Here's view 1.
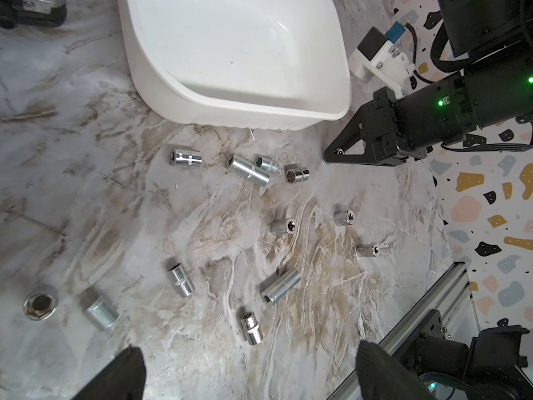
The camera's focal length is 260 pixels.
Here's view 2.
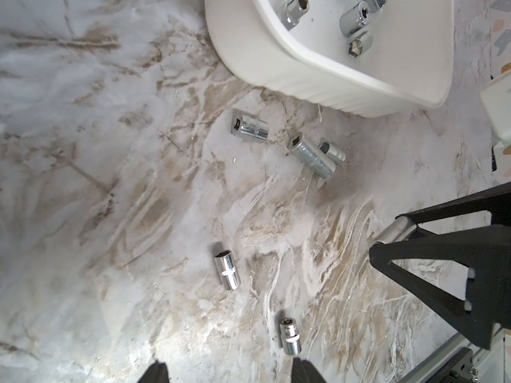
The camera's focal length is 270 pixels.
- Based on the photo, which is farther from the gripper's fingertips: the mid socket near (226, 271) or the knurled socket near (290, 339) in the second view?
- The knurled socket.
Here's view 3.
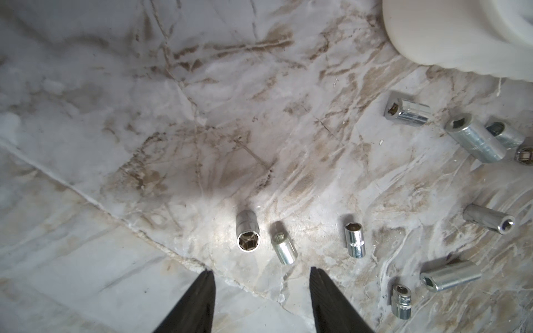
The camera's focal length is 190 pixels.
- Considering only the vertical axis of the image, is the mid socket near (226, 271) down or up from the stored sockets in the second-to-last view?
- Down.
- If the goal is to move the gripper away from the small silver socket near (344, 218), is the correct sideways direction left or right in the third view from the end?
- Left.
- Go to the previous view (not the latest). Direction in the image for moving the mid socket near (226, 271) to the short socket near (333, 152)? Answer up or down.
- Up.
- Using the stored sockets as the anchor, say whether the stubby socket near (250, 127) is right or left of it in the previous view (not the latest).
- Left.
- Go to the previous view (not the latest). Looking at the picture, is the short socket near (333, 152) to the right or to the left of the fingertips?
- Right.
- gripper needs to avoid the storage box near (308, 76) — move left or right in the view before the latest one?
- Left.
